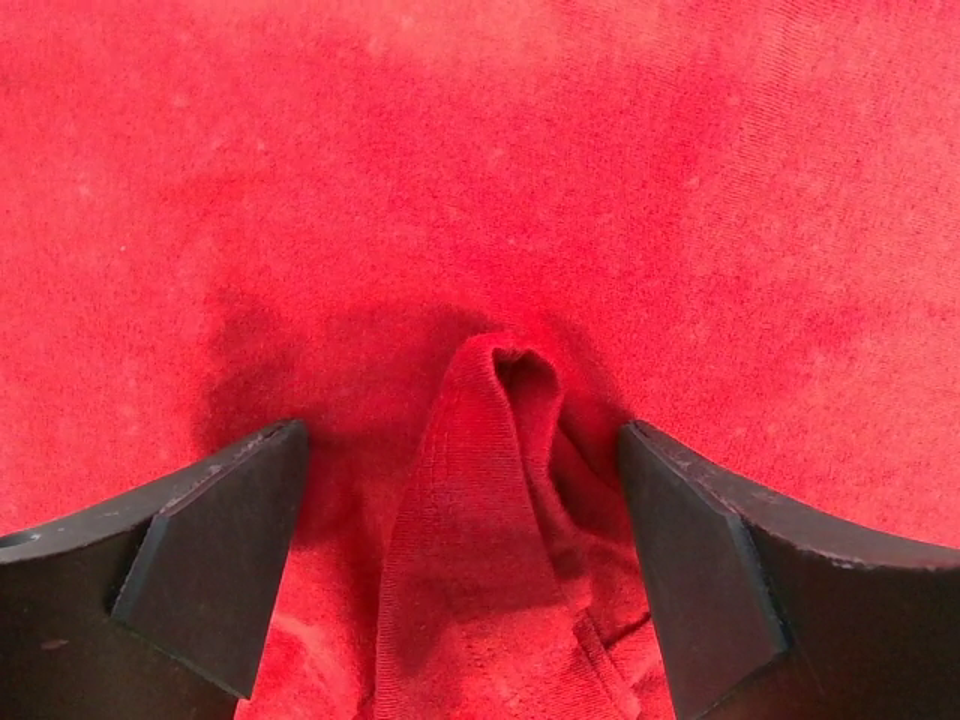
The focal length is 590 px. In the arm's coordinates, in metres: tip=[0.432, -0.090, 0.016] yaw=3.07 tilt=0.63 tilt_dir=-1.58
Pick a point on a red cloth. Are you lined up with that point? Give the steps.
Red cloth: pixel (278, 209)
Where the gripper would land, going straight down: (461, 432)
Gap right in the picture ≈ -0.038 m
Gap up in the picture ≈ 0.055 m
Picture right, in the arm's axes = (cos(yaw), sin(yaw)) = (cos(3.07), sin(3.07)) = (-0.997, 0.072)
Picture up, in the arm's axes = (-sin(yaw), cos(yaw)) = (-0.072, -0.997)
Move = gap right × picture right + gap up × picture up = -0.038 × (-0.997, 0.072) + 0.055 × (-0.072, -0.997) = (0.034, -0.058) m
Goal = tip + move = (0.432, -0.090) + (0.034, -0.058) = (0.466, -0.148) m
Length of the move = √(0.034² + (-0.058)²) = 0.067 m
Lined up (within 0.02 m)? 0.067 ≥ 0.02, so no
